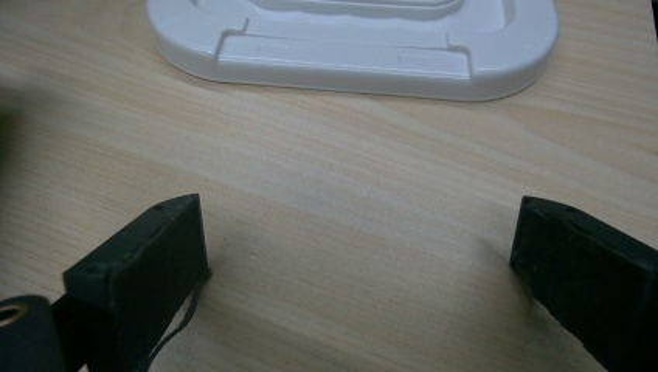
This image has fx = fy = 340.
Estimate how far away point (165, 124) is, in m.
0.122
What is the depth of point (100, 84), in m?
0.132
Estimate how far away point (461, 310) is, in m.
0.093
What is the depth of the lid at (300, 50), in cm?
13.2
